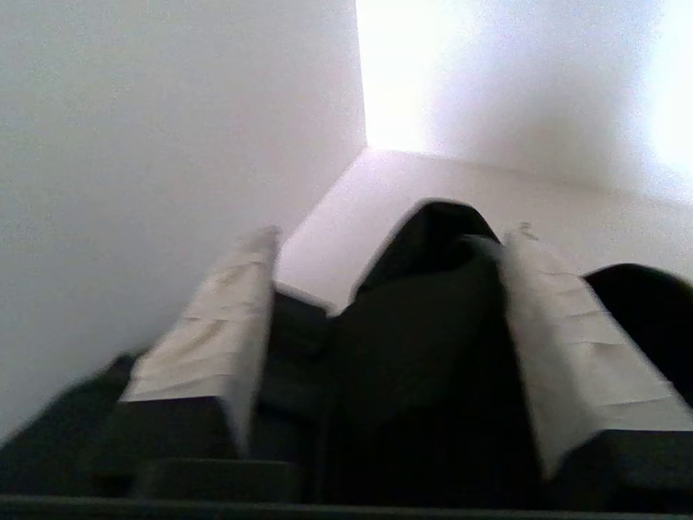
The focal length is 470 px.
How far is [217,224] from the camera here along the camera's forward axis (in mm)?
277

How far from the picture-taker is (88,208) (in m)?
0.20

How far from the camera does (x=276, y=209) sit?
331mm

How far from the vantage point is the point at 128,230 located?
216 mm

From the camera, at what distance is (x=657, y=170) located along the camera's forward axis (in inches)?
14.63

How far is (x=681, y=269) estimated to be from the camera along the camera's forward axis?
1.081ft

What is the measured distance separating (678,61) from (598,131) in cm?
6.9

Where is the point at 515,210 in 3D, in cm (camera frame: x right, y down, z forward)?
(14.0, -4.1, 38.9)

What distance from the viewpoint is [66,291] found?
7.79 inches

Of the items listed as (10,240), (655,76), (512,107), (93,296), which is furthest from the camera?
(512,107)

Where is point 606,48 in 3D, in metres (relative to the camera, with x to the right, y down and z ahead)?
(0.187, -0.152, 0.337)

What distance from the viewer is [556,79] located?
36.9 centimetres

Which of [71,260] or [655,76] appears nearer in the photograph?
[71,260]

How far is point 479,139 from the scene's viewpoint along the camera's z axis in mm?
427

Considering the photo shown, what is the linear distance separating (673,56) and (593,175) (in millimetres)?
102

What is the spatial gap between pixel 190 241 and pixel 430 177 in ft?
0.81

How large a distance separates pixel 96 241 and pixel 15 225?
3.4cm

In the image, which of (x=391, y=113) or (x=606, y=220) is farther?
(x=391, y=113)

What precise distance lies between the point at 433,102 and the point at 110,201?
31.3cm

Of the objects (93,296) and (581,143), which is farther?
(581,143)

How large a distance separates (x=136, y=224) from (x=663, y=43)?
1.166 ft

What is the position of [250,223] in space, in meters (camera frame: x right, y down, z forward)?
(-0.063, -0.024, 0.307)

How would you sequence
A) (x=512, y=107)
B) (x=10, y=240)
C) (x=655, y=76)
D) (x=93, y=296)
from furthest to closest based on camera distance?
(x=512, y=107), (x=655, y=76), (x=93, y=296), (x=10, y=240)
